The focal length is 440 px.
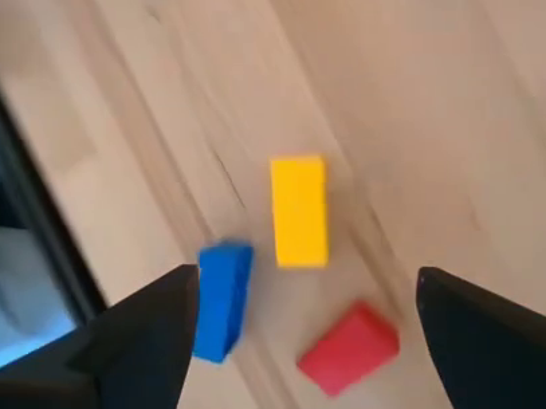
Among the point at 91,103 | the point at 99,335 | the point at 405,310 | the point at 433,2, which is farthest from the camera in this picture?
the point at 91,103

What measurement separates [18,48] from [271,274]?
0.740 feet

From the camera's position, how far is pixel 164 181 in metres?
0.275

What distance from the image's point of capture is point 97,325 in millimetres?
70

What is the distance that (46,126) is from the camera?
29.1 cm

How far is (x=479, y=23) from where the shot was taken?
215mm

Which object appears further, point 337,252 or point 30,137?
point 30,137

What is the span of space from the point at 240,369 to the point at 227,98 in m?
0.171

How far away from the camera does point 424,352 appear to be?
245 millimetres

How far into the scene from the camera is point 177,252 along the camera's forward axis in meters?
0.280

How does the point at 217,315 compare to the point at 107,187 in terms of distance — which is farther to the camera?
the point at 107,187

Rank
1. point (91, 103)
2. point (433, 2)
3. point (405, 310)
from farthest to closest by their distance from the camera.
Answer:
point (91, 103)
point (405, 310)
point (433, 2)

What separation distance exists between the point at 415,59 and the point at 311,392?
0.202 metres

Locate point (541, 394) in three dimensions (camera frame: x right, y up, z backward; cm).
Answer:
(4.0, -2.9, -6.4)

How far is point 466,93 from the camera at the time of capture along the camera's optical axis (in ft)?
0.723

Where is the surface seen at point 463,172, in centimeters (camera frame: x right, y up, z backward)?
(9.9, 1.7, -22.6)

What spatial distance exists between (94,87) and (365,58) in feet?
0.560

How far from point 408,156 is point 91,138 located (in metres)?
0.199

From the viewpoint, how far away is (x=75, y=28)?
276 mm

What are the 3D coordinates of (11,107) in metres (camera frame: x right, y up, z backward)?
(-0.179, 0.066, -0.295)

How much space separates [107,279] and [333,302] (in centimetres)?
15.3

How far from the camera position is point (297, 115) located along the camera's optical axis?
24.5 centimetres

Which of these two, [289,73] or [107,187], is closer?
[289,73]
